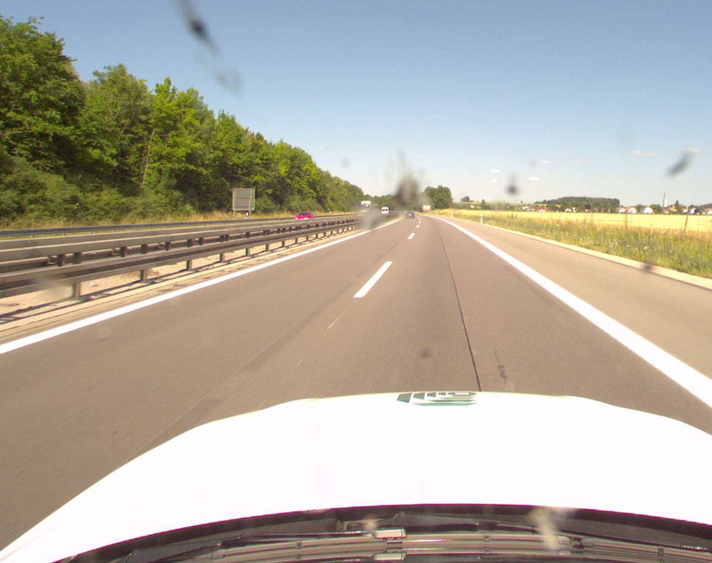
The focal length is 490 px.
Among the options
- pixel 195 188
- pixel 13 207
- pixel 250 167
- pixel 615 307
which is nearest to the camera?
pixel 615 307

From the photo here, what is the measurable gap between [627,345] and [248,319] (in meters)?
5.00

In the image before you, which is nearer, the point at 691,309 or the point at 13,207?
the point at 691,309

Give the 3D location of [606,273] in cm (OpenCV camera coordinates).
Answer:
(565, -12, 1029)

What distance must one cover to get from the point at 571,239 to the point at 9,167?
33.1m

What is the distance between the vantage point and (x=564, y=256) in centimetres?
1407

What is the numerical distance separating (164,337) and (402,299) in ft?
12.0

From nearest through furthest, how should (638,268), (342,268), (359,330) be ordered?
(359,330), (638,268), (342,268)

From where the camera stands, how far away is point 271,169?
7833 centimetres

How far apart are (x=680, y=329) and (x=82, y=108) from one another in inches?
1703

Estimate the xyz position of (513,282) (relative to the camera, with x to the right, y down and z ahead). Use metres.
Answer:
(3.26, 0.04, 9.66)

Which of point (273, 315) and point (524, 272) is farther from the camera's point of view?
point (524, 272)

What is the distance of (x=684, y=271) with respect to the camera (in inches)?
405

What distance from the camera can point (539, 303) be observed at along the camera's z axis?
7.60m

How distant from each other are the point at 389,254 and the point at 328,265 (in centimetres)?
336

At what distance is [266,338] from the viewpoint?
6.20 m

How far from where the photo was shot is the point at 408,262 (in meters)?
13.9

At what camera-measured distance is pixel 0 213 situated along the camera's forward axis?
100 feet

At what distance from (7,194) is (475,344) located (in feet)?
110

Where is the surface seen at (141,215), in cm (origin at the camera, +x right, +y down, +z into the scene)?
(-1747, -574, 4381)

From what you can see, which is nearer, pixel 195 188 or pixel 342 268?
pixel 342 268

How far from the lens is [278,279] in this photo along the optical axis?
11490 mm

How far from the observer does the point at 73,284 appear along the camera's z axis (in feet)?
31.5
